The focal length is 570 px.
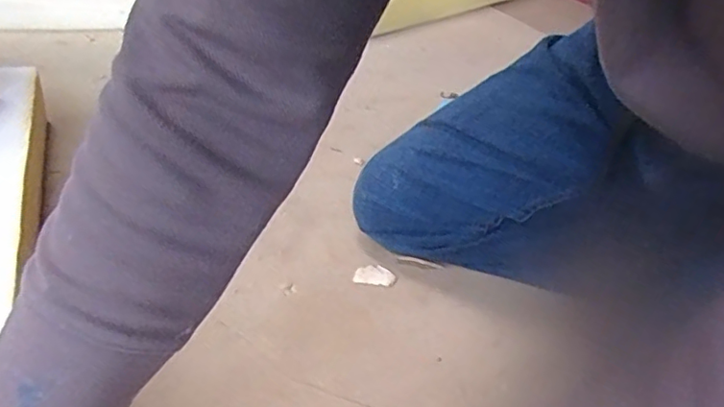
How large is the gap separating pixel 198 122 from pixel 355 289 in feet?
1.331

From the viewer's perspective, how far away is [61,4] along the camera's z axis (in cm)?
118.7

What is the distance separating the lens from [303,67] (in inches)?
9.76

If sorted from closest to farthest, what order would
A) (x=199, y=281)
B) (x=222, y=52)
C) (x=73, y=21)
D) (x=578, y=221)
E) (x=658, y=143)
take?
(x=222, y=52)
(x=199, y=281)
(x=658, y=143)
(x=578, y=221)
(x=73, y=21)

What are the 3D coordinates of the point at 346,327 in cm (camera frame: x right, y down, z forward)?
(-1.6, 12.7, 58.2)

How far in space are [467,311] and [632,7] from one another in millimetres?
393

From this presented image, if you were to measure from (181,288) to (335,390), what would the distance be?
0.970 feet

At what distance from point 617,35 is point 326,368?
388 millimetres

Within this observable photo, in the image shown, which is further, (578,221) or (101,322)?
(578,221)

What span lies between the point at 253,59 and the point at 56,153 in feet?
2.042

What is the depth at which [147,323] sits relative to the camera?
26.2 cm

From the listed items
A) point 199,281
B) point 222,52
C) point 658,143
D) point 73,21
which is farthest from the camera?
point 73,21

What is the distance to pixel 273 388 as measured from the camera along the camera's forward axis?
20.02 inches

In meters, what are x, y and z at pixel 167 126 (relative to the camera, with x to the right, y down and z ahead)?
(-0.084, -0.034, 0.247)

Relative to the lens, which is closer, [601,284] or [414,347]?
[601,284]

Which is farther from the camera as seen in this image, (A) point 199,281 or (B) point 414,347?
(B) point 414,347

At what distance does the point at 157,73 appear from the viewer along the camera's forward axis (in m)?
0.245

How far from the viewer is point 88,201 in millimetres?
247

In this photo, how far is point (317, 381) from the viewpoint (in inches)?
20.80

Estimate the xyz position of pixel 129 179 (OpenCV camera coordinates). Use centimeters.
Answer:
(-10.1, -1.0, 24.7)

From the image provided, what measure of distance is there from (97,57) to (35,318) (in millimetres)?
856

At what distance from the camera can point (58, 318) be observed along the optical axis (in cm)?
24.7

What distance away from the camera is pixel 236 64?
24.1cm
